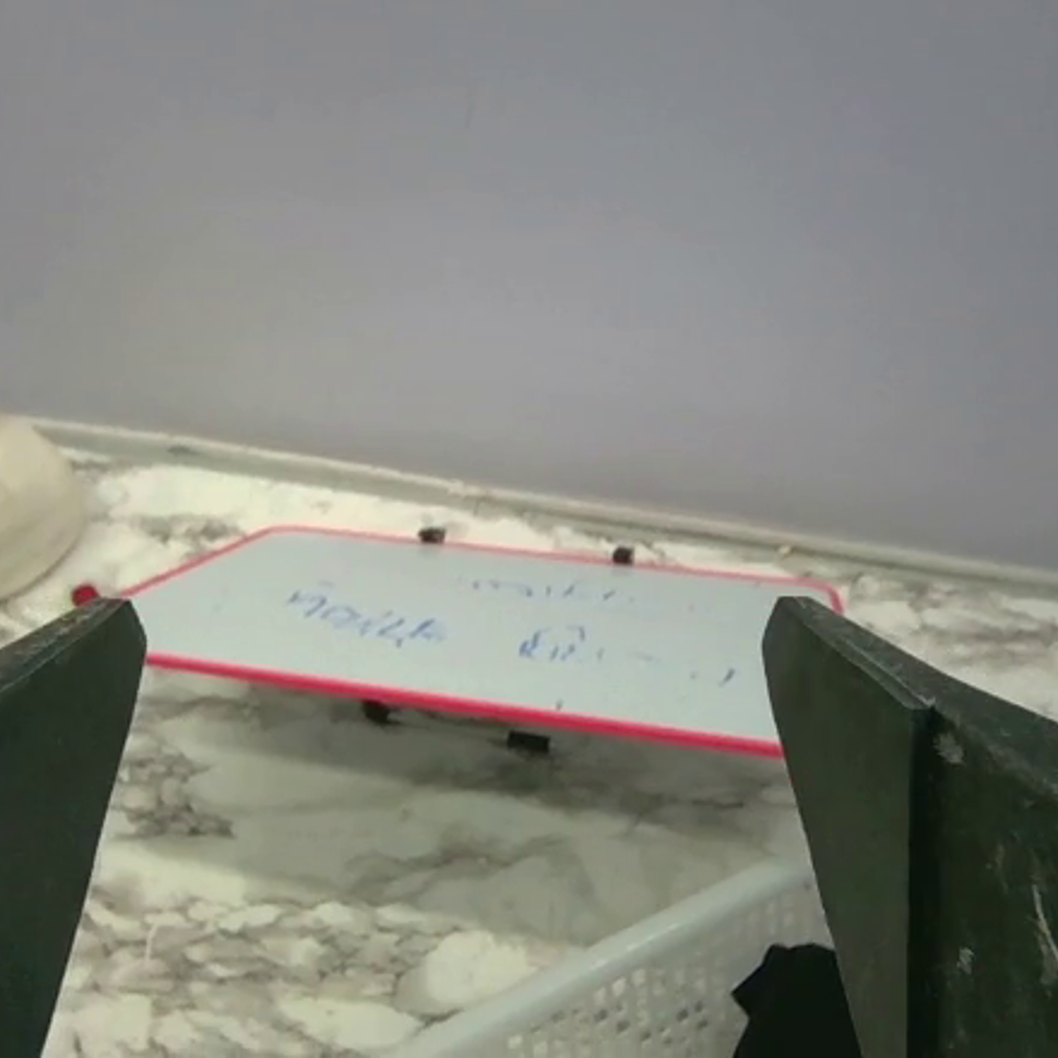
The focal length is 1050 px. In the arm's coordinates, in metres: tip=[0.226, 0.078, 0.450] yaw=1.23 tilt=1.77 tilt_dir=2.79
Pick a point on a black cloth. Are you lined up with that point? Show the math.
Black cloth: at (799, 999)
Going straight down, the gripper lands: below the picture
Gap right in the picture ≈ 0.133 m
Gap up in the picture ≈ 0.109 m
Picture right, in the arm's axes = (cos(yaw), sin(yaw)) = (cos(1.23), sin(1.23)) = (0.334, 0.942)
Picture up, in the arm's axes = (-sin(yaw), cos(yaw)) = (-0.942, 0.334)
Move = gap right × picture right + gap up × picture up = 0.133 × (0.334, 0.942) + 0.109 × (-0.942, 0.334) = (-0.058, 0.162) m
Goal = tip + move = (0.226, 0.078) + (-0.058, 0.162) = (0.168, 0.240) m
Length of the move = √((-0.058)² + 0.162²) = 0.172 m
Lined up (within 0.02 m)? 0.172 ≥ 0.02, so no
